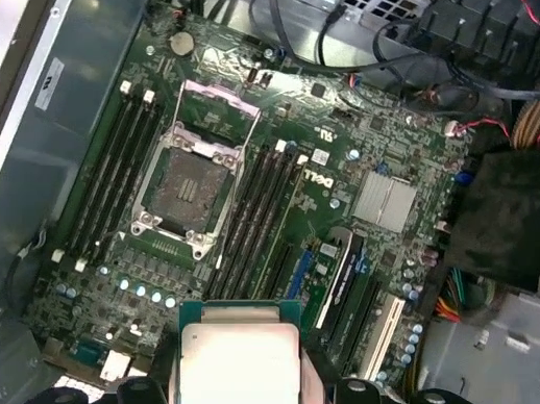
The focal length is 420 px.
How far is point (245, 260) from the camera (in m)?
0.349
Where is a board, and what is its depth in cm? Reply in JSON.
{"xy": [323, 190], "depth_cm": 35.5}
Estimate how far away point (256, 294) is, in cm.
35.0
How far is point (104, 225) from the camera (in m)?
0.348
